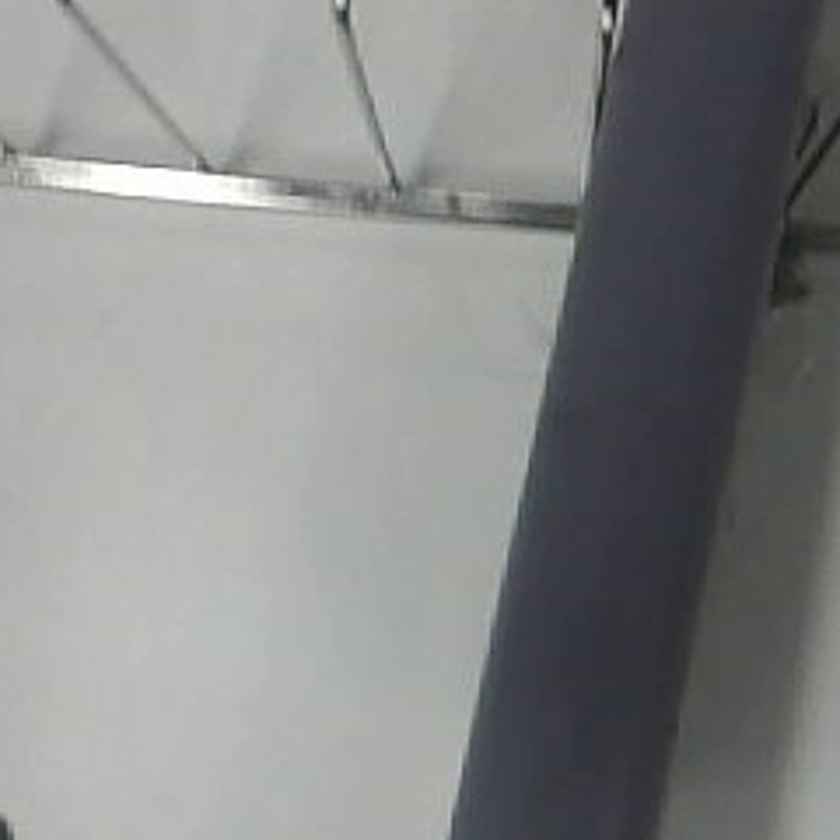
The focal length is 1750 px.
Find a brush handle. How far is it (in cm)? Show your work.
Position in the image: (631, 544)
Edge pixels: (517, 524), (706, 562)
Size in the image = √((706 - 517)² + (562 - 524)²) = 193 px
Real size ≈ 2.7 cm
Distance = focal length · real size / size in the image = 1750 · 2.7 / 193 = 24.5 cm
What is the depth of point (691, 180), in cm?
25.3
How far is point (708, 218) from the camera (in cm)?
25.2
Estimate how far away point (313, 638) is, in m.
0.343
